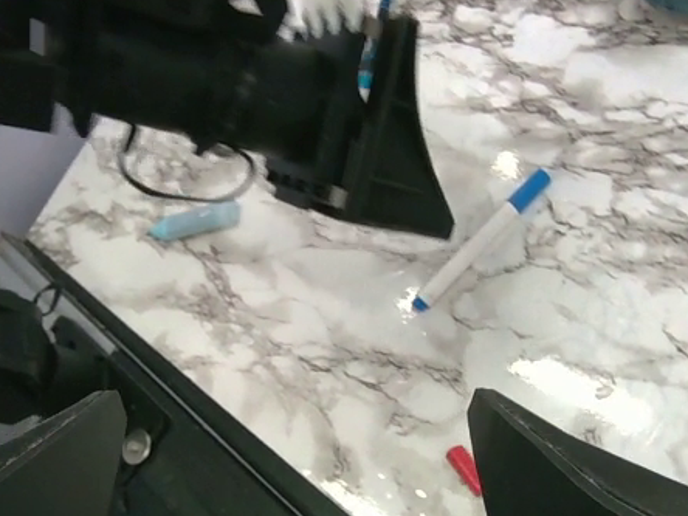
- If one sentence says the blue cap seen at [536, 183] is not left of centre and another says the blue cap seen at [536, 183] is not right of centre, which sentence is wrong, the first or the second?
= the second
- Would you disagree or agree that, from the camera's view, the blue cap seen at [536, 183] is not on the gripper's left?
= agree
